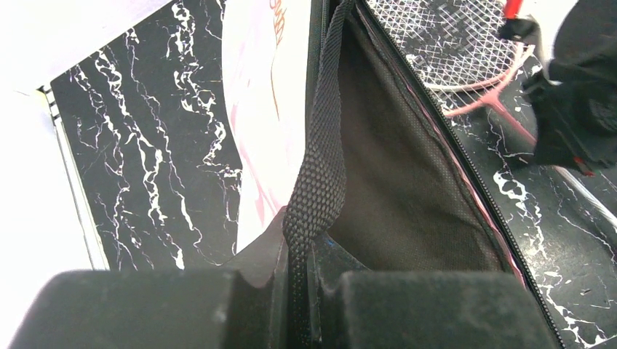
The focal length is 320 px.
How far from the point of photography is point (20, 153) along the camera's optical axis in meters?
0.503

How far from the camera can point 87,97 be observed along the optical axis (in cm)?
53.5

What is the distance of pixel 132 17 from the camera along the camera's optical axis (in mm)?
533

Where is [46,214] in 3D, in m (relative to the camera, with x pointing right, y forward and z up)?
(-0.404, 0.492, -0.057)

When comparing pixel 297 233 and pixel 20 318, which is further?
pixel 20 318

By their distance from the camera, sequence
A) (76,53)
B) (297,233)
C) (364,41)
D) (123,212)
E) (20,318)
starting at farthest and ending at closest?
(76,53), (123,212), (20,318), (364,41), (297,233)

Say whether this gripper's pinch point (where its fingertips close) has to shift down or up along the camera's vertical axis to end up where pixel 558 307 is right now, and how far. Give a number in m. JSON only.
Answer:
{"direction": "down", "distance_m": 0.124}

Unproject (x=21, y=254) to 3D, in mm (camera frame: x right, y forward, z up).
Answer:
(-387, 429, -105)

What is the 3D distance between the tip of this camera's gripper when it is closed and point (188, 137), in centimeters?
37.9

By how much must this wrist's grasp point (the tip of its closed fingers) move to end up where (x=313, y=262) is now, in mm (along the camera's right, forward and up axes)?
(5, -66, -5)

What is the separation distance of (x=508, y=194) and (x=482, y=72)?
0.520ft

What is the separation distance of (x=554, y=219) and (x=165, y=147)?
52.4cm

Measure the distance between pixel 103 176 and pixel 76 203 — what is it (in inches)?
3.03

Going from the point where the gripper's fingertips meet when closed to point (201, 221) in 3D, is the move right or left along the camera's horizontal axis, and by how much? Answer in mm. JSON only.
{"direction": "left", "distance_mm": 142}

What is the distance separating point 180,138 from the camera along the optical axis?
0.481 metres

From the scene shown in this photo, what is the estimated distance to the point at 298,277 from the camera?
9.7 cm

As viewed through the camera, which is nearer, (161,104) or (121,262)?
(121,262)

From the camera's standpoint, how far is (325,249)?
0.094 meters

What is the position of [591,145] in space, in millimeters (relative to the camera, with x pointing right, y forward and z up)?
(238, 256, 26)

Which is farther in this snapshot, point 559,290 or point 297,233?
point 559,290

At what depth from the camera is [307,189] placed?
10.6 cm

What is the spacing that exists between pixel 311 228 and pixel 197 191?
387mm

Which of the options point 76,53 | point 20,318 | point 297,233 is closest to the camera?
point 297,233

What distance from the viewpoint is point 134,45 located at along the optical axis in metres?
0.533

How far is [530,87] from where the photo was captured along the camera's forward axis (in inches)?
10.89

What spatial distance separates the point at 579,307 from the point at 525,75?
0.273 metres

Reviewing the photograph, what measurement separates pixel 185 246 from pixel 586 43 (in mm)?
460
